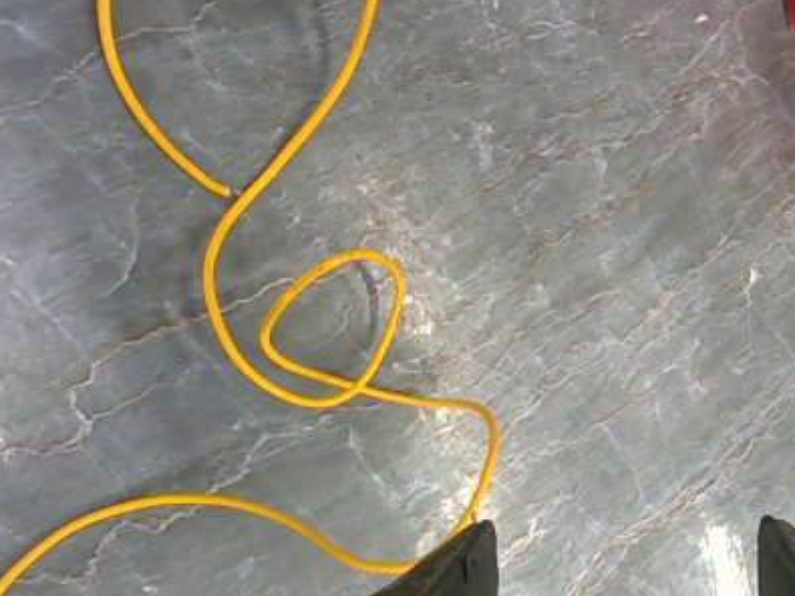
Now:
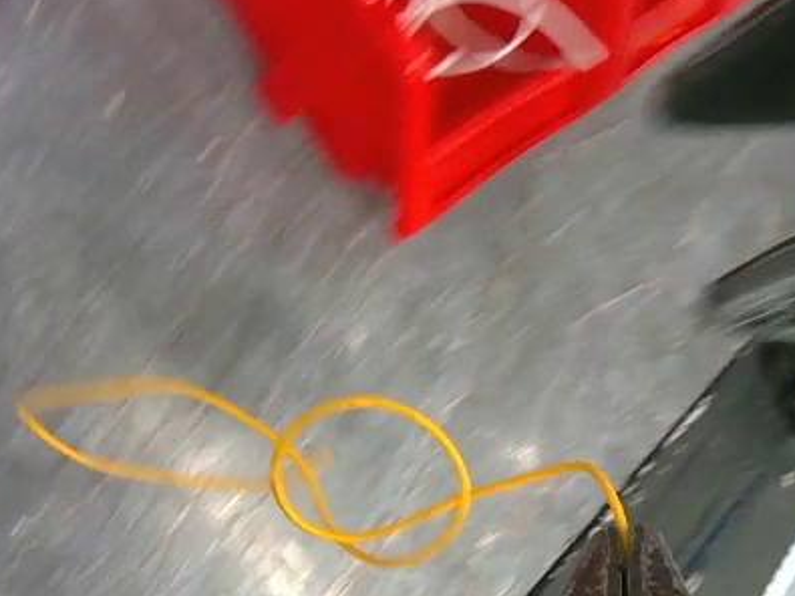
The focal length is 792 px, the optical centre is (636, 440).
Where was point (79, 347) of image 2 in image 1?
[514, 195]
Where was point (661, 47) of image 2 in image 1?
out of view
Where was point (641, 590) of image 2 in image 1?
on the gripper
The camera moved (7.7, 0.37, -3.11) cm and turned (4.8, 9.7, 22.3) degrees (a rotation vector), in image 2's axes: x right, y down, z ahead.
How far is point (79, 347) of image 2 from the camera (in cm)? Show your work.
Same point in image 1: (514, 195)
Lens distortion: small
Without the rotation = (514, 195) rotated by (-4.8, -9.7, -22.3) degrees = (303, 346)
Disparity in x = 303 − 79 = 224 px
Pixels from centre = 303 − 636 = -333 px
Depth = (focal length × move right − pixels from centre × move ahead) / disparity = (792 × 7.7 − (-333) × (-3.11)) / 224 = (6098.4 − 1035.63) / 224 = 5062.77 / 224 = 22.6 cm
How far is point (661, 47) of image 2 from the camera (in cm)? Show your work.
Same point in image 1: out of view, so can't triangulate
Depth by eye ≈ 35.3 cm
